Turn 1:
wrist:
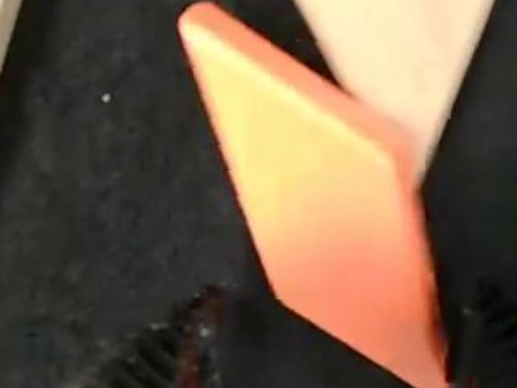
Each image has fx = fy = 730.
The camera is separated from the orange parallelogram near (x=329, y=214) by 0.12 m.
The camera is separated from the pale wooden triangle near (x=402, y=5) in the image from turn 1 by 0.11 m.
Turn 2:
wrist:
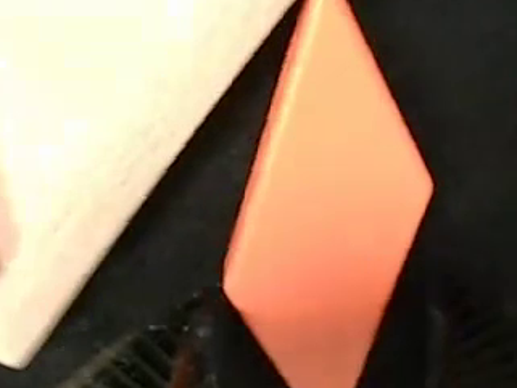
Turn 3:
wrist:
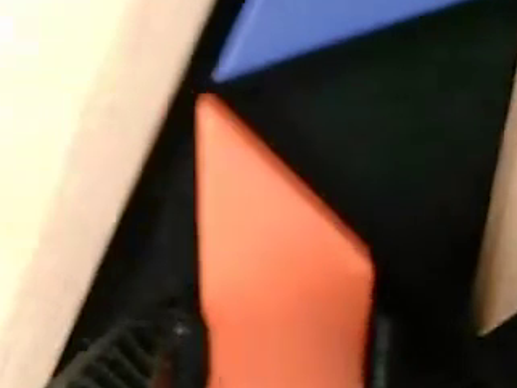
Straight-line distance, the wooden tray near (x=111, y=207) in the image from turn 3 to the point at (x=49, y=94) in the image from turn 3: 0.02 m.
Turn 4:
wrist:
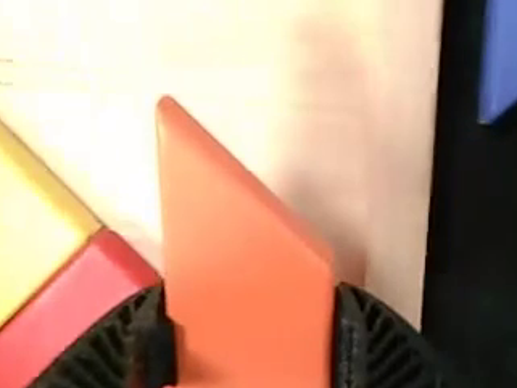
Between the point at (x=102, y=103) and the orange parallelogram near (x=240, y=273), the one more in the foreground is the orange parallelogram near (x=240, y=273).
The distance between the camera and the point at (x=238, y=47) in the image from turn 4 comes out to 0.13 m.
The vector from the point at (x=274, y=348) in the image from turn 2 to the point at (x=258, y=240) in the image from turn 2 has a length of 0.02 m.
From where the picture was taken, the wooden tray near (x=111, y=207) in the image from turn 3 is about 0.11 m away.
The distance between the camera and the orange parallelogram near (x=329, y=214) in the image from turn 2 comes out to 0.11 m.
